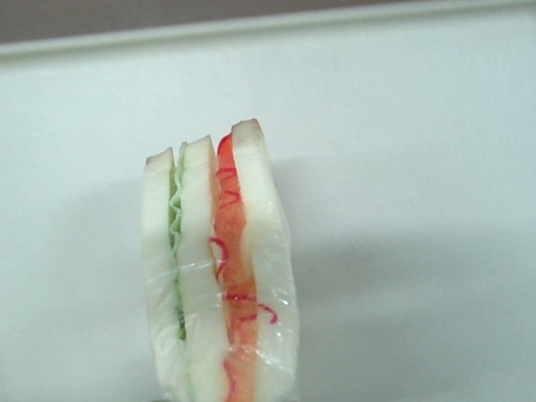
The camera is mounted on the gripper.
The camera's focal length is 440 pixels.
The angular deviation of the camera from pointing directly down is 6 degrees.
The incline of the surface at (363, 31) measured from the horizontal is 0 degrees.
